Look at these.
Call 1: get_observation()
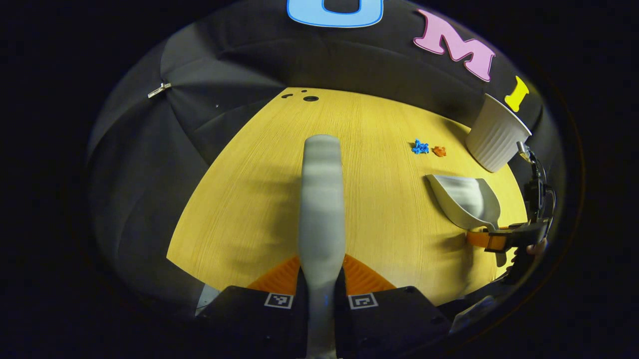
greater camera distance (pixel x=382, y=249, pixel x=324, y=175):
Pixel x=382, y=249
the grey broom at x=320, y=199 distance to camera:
4.8 inches
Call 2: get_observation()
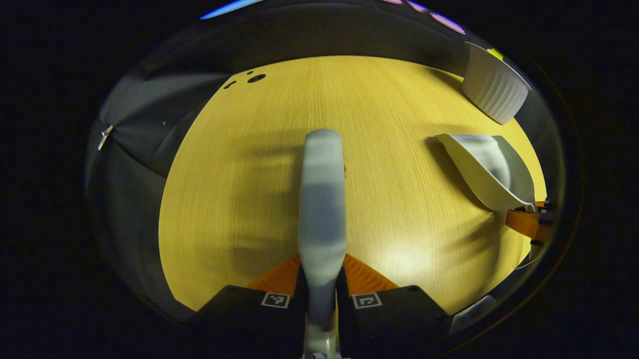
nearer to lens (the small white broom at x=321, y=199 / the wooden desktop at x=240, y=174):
The small white broom
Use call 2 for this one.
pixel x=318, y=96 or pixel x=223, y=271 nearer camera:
Pixel x=223, y=271
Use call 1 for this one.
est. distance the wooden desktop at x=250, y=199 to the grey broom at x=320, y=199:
7.1 inches
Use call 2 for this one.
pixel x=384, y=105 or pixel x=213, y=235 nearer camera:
Pixel x=213, y=235
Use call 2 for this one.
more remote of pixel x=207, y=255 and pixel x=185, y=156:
Pixel x=185, y=156
